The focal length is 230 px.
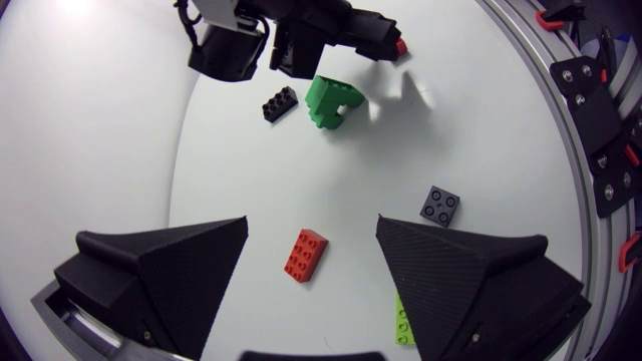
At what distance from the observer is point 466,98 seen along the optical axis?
0.682 ft

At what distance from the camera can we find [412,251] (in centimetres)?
7.6

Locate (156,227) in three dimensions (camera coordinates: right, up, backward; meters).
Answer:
(-0.482, -0.202, -0.580)

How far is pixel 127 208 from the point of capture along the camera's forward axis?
51.3 cm

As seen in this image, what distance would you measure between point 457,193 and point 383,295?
0.133 m

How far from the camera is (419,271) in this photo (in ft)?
0.230

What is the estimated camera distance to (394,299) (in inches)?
7.86

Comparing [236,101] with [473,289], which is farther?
[236,101]

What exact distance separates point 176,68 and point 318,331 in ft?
3.139

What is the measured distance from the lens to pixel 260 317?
0.294 meters

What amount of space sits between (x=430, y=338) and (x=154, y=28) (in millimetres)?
1104

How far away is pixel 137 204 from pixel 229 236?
676 mm

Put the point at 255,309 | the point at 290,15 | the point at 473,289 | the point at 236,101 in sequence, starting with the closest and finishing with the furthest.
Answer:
1. the point at 473,289
2. the point at 290,15
3. the point at 255,309
4. the point at 236,101

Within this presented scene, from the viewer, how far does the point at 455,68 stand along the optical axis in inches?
8.75

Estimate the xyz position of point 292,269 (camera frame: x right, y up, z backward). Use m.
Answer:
(-0.022, -0.133, -0.264)

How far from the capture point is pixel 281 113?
1.253 ft

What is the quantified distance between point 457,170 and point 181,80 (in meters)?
0.932

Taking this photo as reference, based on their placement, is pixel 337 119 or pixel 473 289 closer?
pixel 473 289

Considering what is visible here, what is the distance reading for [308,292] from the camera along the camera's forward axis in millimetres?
263

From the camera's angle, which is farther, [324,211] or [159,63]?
[159,63]

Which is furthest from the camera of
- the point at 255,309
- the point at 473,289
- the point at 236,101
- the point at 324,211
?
the point at 236,101

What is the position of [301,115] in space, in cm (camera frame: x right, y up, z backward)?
(-1.4, 7.5, -35.8)

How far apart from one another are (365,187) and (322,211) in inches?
2.55
